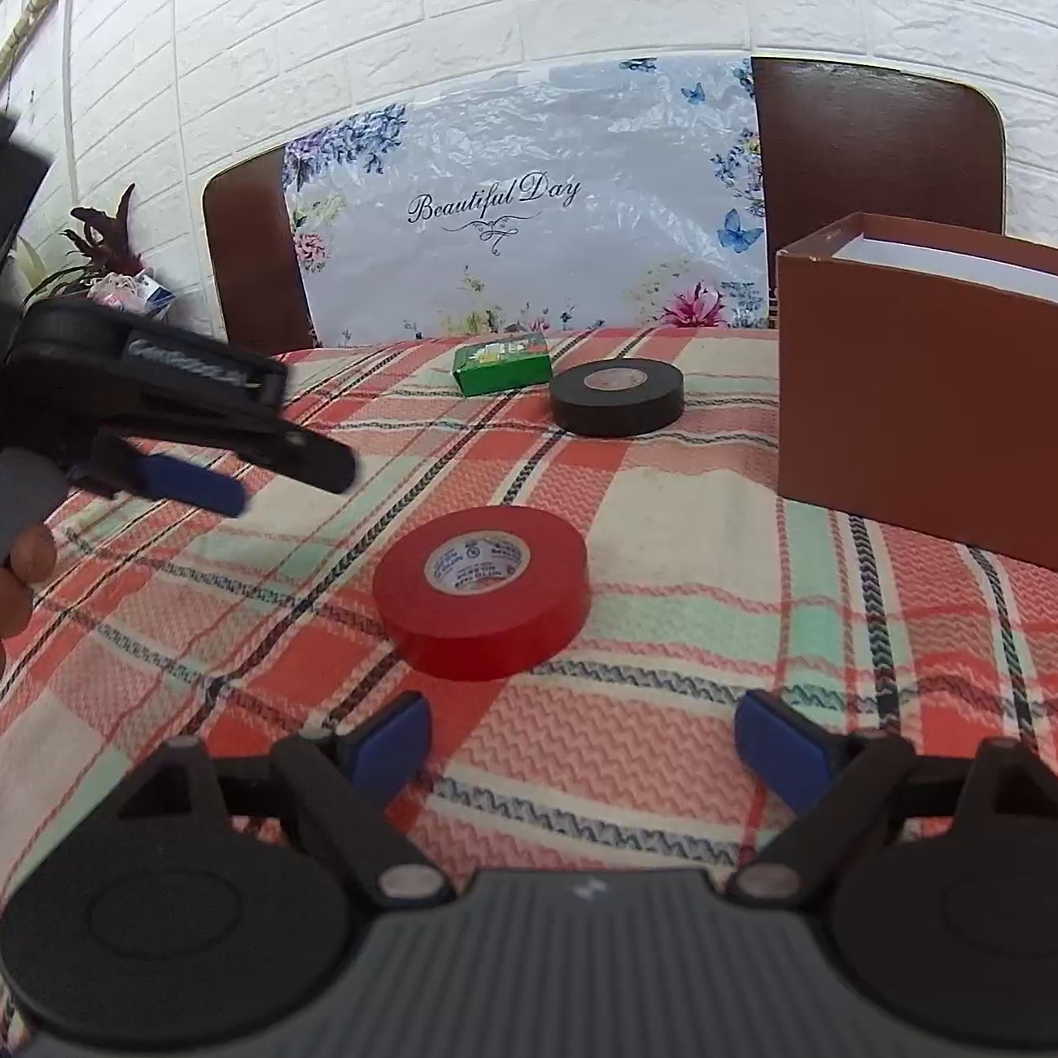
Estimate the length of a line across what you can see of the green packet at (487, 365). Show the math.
Physical span: about 6.1 cm
Edges: (452, 371), (549, 356)
Apparent span = sqrt((549 - 452)^2 + (371 - 356)^2) = 98 px
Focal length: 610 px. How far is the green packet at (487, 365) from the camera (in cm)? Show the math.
Depth = focal length * physical span / apparent span = 610 * 6.1 / 98 = 38.0 cm
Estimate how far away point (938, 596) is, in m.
0.182
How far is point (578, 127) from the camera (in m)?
0.405
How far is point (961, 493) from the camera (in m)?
0.196
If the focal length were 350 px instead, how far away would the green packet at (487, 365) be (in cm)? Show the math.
Depth = focal length * physical span / apparent span = 350 * 6.1 / 98 = 21.8 cm
